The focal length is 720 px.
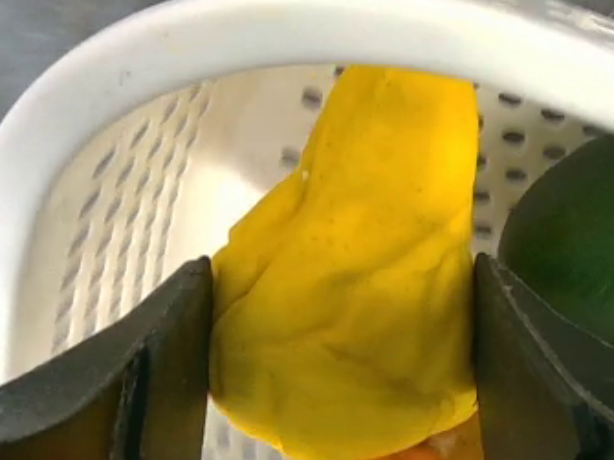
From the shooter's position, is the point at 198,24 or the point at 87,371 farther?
the point at 198,24

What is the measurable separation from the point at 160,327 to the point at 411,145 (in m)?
0.06

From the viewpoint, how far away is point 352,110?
136mm

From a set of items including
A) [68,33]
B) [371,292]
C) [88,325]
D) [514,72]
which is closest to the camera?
[514,72]

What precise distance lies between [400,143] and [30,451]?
0.09m

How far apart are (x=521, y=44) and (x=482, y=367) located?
0.208ft

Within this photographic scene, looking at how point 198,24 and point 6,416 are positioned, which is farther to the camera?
point 198,24

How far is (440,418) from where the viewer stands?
138 millimetres

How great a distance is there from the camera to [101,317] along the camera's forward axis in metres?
0.19

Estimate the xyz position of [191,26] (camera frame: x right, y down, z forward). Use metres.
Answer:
(-0.019, -0.033, 0.117)

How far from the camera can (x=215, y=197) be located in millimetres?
242

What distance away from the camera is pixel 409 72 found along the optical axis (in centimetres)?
13.2

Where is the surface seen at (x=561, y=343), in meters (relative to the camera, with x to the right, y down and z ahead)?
(0.035, 0.015, 0.096)

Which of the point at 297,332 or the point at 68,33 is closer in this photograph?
the point at 297,332

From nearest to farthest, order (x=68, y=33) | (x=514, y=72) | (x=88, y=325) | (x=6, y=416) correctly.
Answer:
(x=6, y=416) < (x=514, y=72) < (x=88, y=325) < (x=68, y=33)

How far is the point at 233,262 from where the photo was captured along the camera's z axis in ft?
0.47

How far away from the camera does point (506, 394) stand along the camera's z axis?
4.58 inches

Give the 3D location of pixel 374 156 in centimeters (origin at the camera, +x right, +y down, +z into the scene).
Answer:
(1.3, -1.4, 13.2)

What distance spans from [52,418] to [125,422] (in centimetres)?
1.6

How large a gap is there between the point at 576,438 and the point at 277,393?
6.6cm

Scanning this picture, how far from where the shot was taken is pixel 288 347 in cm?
13.3

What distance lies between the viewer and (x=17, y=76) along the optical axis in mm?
254
